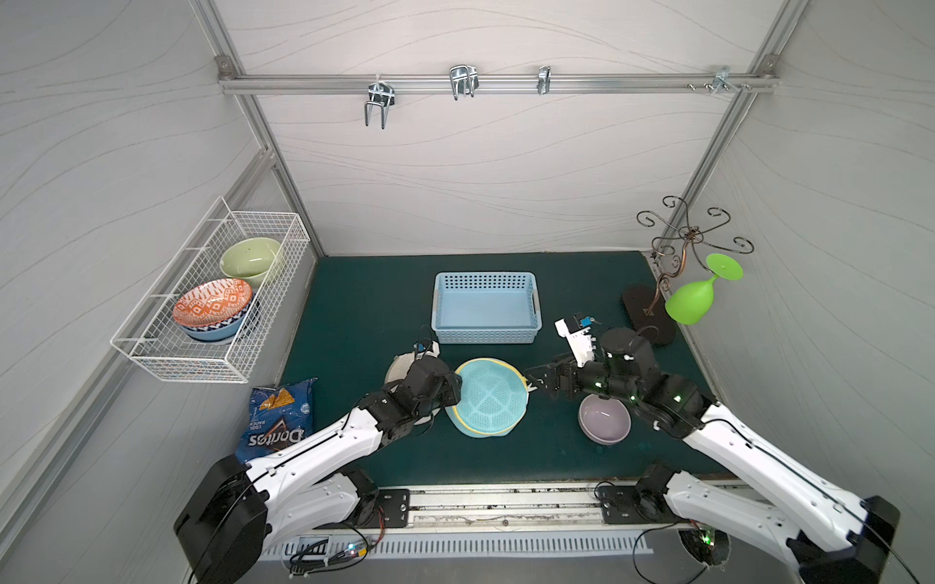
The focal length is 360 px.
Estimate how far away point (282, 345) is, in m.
1.029
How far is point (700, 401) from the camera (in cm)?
51.6
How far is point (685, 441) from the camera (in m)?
0.517
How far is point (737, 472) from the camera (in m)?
0.475
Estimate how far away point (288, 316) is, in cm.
108.7
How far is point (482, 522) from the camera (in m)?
0.743
